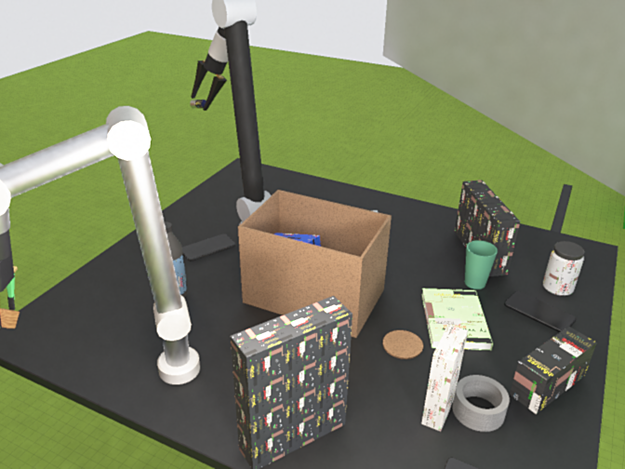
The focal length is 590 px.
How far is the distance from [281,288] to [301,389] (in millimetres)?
392

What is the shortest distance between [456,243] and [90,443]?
4.557ft

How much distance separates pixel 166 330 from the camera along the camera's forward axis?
3.753 ft

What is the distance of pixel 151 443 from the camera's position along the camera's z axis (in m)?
1.997

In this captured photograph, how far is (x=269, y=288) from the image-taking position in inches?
54.84

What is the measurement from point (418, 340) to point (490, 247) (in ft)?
1.100

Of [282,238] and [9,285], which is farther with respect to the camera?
[282,238]

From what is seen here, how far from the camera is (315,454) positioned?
1.083 metres

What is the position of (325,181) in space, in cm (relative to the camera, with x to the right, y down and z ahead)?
(4.6, -18.0, 201.5)

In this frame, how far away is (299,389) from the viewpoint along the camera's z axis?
39.78 inches

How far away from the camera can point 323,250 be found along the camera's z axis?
126.9 cm

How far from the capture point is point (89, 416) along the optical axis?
208.9 centimetres

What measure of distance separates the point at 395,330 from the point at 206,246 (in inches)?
23.59

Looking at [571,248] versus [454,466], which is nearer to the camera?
[454,466]

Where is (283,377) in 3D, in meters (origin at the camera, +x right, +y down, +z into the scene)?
(-0.049, 0.236, 0.972)

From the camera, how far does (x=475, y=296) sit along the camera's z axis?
1460 mm

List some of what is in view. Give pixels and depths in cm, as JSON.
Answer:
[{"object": "cup", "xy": [479, 263], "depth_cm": 146.7}, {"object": "box", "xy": [444, 376], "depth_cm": 106.3}, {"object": "coaster", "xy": [403, 344], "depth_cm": 133.1}]
